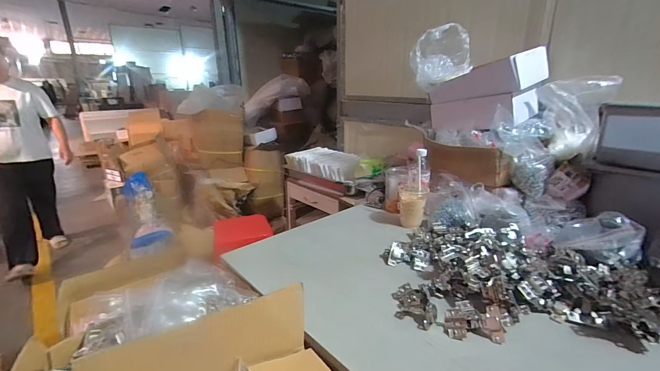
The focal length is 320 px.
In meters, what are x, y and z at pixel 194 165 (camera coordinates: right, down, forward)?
(-1.002, -0.145, 2.342)

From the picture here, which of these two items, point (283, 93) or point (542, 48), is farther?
point (283, 93)

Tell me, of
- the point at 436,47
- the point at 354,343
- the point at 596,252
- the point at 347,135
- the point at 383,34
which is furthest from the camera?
the point at 347,135

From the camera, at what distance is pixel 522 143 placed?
0.93 meters

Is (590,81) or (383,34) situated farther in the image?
(383,34)

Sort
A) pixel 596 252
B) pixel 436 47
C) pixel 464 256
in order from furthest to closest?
pixel 436 47 → pixel 596 252 → pixel 464 256

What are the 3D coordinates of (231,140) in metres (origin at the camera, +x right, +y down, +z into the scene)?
(-0.754, -0.350, 2.443)

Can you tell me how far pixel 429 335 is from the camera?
56.9cm

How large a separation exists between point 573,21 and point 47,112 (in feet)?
9.39

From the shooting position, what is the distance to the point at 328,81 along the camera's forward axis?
108.16 inches

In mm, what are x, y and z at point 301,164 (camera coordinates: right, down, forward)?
(-148, -107, 1628)

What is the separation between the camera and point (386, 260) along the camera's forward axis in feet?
2.62

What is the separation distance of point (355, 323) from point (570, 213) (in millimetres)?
674

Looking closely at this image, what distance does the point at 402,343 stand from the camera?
570 mm

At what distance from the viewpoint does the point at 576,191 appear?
0.87m

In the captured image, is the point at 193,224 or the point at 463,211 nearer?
the point at 463,211

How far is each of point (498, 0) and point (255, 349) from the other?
131.2 centimetres

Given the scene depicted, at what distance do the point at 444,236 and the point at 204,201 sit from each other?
1.81 meters

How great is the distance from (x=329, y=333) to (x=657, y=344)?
540 mm

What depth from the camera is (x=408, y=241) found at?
862 mm

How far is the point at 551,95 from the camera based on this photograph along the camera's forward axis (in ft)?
3.25

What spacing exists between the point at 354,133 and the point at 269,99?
4.093 ft

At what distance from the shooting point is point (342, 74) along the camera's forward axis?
1703 mm
